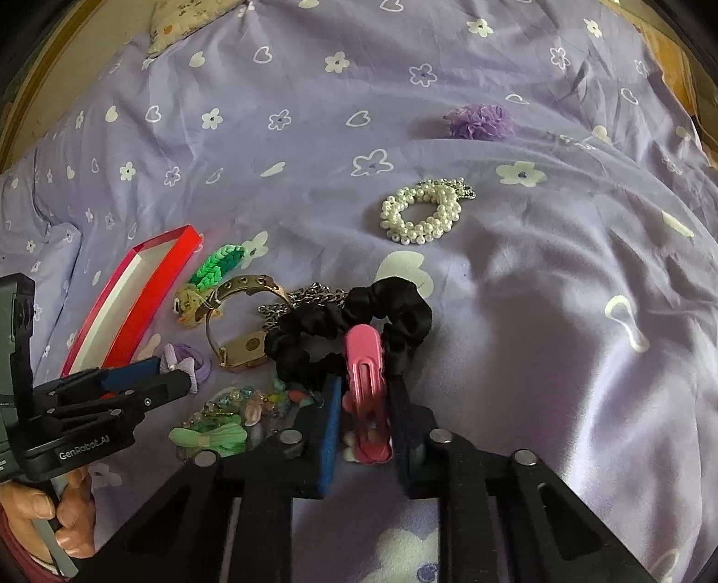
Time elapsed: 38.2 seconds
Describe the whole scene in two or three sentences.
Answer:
Hair accessories and jewellery lie on a lavender cloth printed with flowers and hearts. A gripper in the foreground holds a pink clip, near a black scrunchie, a pearl-like bracelet and an open red box with a pale inside. At the left, a hand holds another gripper.
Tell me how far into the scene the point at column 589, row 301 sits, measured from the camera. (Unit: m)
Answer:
0.108 metres.
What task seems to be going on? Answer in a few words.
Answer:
Sorting hair accessories and jewellery
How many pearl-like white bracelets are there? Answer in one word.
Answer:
One
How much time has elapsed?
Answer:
The time elapsed is 38.2 seconds.
